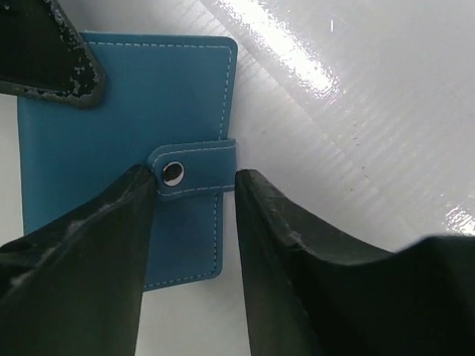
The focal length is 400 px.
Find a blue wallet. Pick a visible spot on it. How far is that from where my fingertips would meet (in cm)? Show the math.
Where the fingertips would meet: at (194, 176), depth ≈ 14.9 cm
Blue wallet: at (161, 114), depth ≈ 14.5 cm
Forward = object depth − fingertip depth = 14.5 − 14.9 = -0.4 cm
Right of the fingertips ≈ -1.2 cm
Down from the fingertips ≈ -2.3 cm
Distance = √(forward² + right² + down²) = √((-0.4)² + (-1.2)² + (-2.3)²) = 2.6 cm
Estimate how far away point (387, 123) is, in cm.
16.3
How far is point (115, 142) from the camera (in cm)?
14.0
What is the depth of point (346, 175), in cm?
16.7
